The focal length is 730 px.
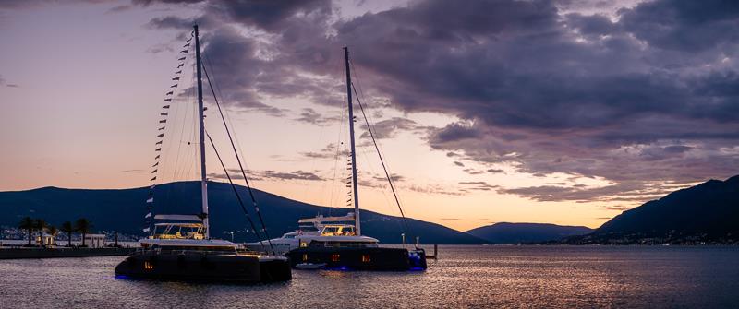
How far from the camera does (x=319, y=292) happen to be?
68062mm

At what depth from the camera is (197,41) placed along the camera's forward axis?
235ft

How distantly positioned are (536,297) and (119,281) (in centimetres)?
4320

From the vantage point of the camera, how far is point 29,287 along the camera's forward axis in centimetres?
7206

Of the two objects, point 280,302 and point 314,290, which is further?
point 314,290

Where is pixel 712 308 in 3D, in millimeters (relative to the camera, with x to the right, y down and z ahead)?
(29279, 13162, 62281)

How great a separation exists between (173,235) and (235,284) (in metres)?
8.83

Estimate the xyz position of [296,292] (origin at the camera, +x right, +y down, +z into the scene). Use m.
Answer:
(-6.71, 12.66, 66.69)

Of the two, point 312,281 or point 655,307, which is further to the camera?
point 312,281

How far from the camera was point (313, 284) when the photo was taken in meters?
76.2

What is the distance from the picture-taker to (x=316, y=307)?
56781 millimetres

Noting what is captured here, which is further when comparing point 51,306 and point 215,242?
point 215,242

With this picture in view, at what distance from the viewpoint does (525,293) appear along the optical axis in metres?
76.8

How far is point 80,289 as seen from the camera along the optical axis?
233 feet

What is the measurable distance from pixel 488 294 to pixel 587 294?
10.9 metres

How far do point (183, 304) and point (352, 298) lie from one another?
50.1 ft

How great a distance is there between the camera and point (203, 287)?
67688mm

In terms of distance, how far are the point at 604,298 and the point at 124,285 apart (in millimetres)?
47437

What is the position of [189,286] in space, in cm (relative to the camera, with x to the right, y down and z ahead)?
(-1692, 1244, 6875)

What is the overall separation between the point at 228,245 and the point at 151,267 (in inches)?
372

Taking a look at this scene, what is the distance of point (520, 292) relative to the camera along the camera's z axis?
78000 mm
